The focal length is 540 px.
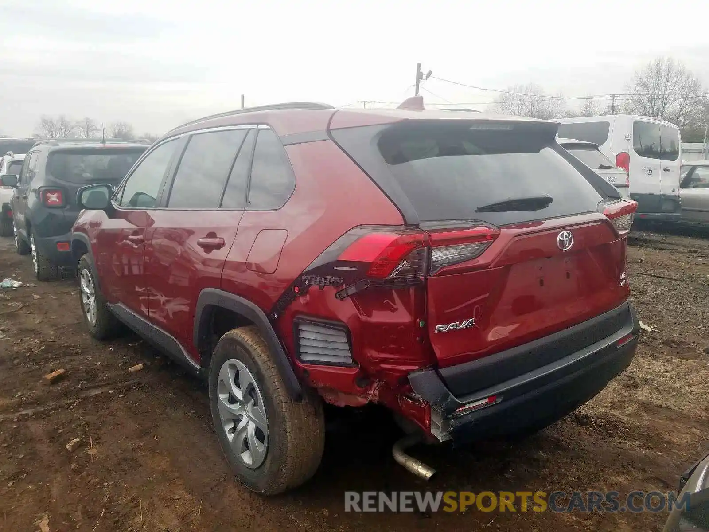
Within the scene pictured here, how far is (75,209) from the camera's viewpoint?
21.6 feet

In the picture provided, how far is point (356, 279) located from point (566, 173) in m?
1.36

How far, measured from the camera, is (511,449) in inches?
117

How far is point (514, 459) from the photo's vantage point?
9.45ft

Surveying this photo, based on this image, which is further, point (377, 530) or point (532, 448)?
point (532, 448)

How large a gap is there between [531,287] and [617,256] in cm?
69

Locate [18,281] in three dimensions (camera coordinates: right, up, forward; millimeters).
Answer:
(-4400, -206, 7047)

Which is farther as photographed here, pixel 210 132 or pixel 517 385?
pixel 210 132

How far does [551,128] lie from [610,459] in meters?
1.77

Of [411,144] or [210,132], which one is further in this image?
[210,132]

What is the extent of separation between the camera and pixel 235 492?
264cm

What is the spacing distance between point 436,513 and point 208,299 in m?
1.51

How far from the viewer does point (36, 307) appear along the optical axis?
5871mm

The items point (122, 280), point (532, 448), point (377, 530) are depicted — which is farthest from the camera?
point (122, 280)

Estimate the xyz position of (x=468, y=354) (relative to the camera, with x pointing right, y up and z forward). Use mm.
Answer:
(431, -334, 2029)

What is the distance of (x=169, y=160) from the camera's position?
356cm

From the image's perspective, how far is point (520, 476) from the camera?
274 cm

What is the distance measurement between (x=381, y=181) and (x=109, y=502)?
78.9 inches

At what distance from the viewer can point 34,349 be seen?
4.62m

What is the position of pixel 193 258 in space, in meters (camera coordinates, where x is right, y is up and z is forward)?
(-0.86, 0.04, 2.88)

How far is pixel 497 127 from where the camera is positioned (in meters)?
2.46

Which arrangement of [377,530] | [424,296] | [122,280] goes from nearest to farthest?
[424,296] < [377,530] < [122,280]

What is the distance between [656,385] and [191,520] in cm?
313
